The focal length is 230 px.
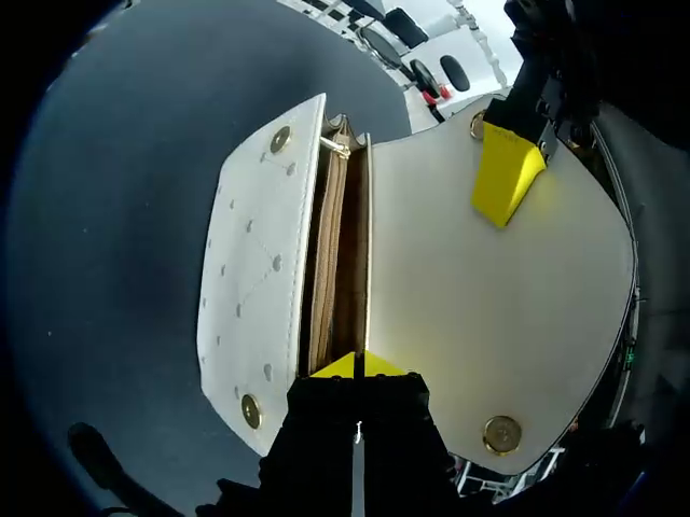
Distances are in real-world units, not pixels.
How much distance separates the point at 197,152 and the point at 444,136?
0.701 ft

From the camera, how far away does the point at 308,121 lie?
0.351ft

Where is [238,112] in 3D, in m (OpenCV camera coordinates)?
(-0.134, -0.175, 0.187)

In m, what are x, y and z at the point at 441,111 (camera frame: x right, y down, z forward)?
(1.268, -2.364, 2.699)

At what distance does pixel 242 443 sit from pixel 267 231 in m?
0.225

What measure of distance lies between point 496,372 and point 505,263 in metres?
0.050

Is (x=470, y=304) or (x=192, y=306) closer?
(x=470, y=304)

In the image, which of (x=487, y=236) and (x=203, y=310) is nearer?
(x=487, y=236)

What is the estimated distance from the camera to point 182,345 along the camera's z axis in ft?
0.478

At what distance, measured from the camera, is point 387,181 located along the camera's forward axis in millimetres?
139

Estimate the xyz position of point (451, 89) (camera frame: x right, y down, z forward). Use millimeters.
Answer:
(1358, -2582, 2363)

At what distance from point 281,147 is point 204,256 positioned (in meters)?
0.121

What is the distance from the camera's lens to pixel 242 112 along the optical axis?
0.190 m

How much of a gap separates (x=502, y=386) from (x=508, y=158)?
0.314 feet

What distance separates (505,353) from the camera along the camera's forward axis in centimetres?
7.9

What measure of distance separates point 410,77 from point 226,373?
351.0cm

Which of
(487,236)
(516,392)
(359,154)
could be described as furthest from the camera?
(359,154)

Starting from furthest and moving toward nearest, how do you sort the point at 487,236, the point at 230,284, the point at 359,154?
the point at 359,154
the point at 230,284
the point at 487,236

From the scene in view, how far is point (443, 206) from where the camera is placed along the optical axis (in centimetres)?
11.3

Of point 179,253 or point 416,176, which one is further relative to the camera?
point 179,253

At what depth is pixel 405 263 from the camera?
5.01 inches

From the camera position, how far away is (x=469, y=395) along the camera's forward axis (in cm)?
8.7

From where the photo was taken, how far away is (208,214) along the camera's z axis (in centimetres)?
17.3
